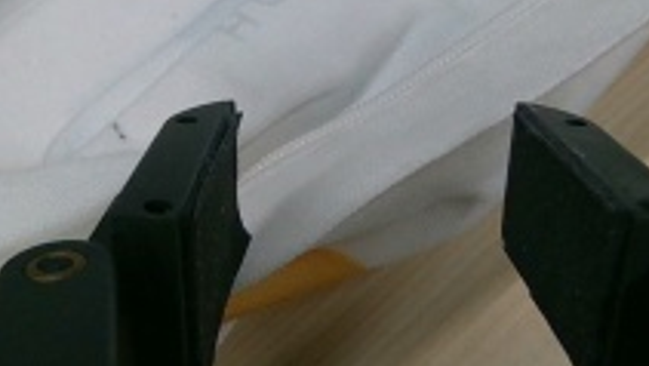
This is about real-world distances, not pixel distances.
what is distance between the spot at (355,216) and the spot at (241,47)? They're about 0.051 meters apart.
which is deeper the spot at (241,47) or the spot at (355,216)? the spot at (241,47)
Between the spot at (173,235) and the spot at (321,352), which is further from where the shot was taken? The spot at (321,352) is further away.
